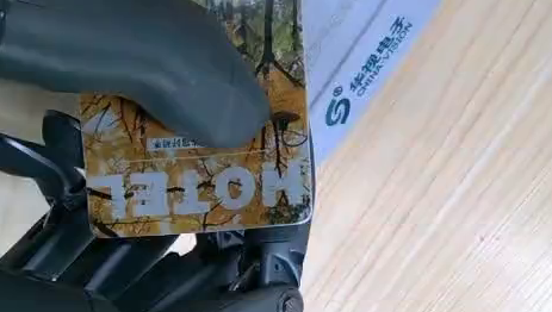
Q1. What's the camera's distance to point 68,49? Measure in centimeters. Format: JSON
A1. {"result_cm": 8.0}

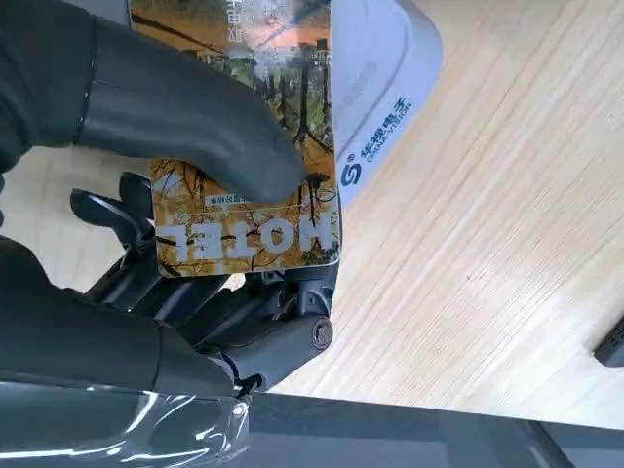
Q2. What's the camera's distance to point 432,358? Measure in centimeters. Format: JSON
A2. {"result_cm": 29.6}

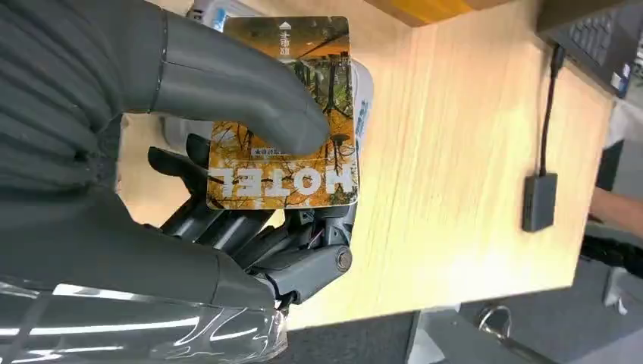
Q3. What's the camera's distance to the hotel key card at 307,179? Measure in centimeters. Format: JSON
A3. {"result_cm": 11.6}

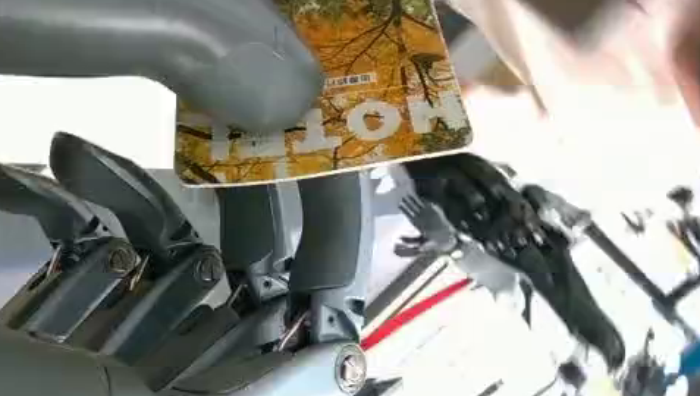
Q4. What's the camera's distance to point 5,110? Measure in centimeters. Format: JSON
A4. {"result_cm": 41.9}

